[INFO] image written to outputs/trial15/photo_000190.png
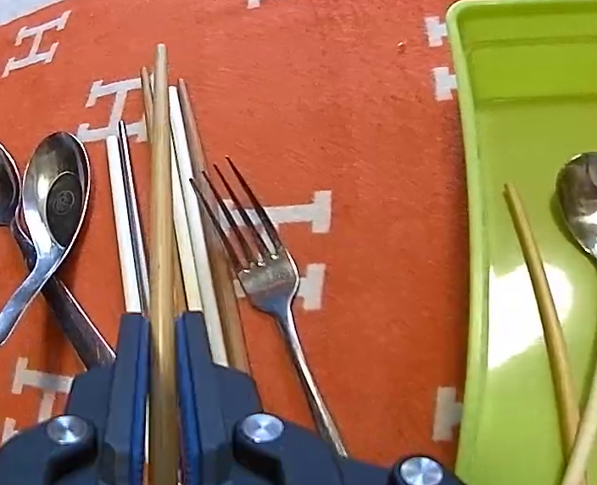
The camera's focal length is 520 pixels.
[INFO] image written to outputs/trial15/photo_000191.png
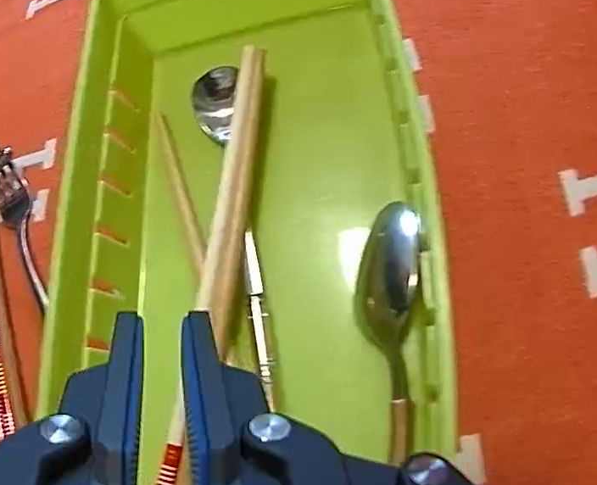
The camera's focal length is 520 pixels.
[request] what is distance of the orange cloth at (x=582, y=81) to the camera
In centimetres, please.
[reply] Around 17.6cm
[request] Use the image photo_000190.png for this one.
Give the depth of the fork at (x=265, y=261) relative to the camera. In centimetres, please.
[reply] Around 18.9cm
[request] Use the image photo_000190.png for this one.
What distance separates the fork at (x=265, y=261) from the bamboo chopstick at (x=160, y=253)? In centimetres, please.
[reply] Around 6.4cm
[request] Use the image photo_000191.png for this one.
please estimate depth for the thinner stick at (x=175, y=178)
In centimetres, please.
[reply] Around 20.2cm
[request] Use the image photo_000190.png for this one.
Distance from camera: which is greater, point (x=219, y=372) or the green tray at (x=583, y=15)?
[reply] The green tray at (x=583, y=15)
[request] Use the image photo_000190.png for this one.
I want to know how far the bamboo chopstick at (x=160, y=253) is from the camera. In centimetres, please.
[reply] Around 12.9cm
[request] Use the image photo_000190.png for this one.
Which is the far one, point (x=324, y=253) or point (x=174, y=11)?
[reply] Point (x=174, y=11)
